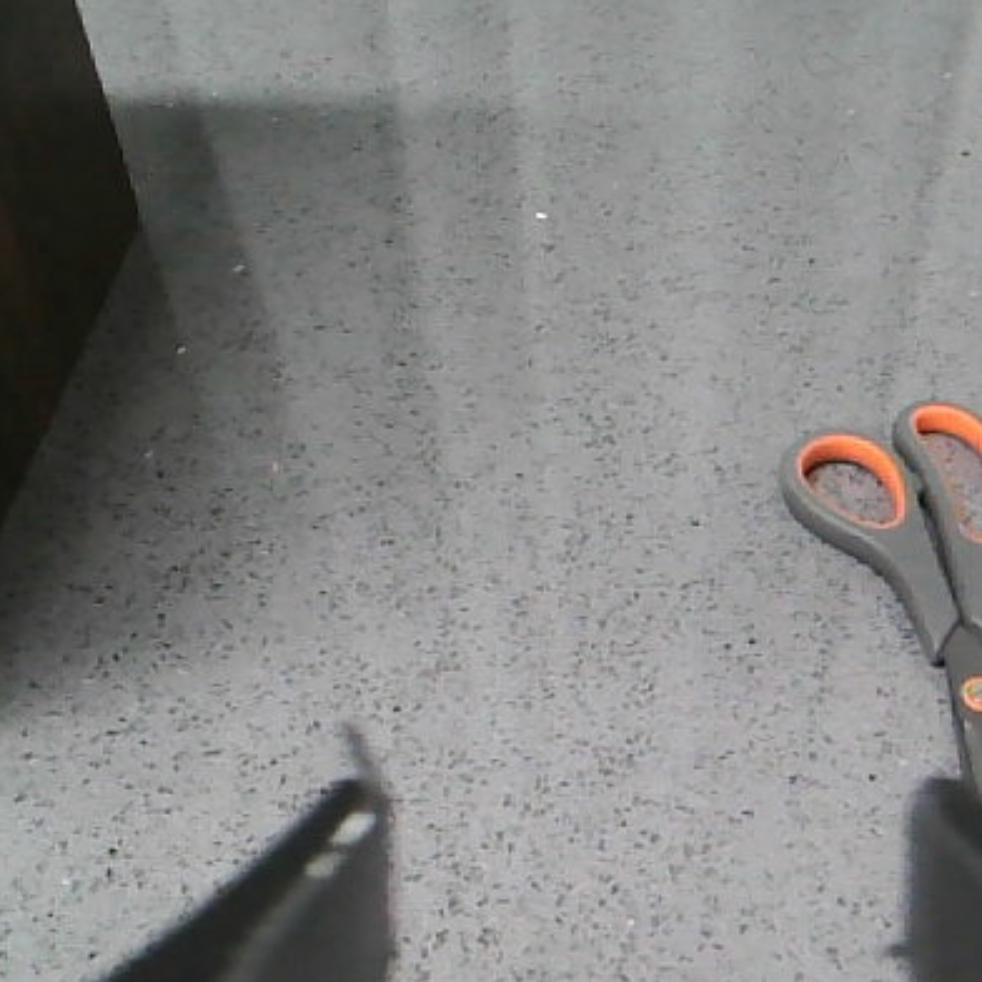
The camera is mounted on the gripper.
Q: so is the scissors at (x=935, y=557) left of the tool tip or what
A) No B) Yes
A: A)
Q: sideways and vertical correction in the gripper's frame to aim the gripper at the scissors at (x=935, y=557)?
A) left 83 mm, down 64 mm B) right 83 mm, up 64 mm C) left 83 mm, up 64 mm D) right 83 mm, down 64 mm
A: D)
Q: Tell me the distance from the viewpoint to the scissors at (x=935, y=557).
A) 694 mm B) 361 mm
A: B)
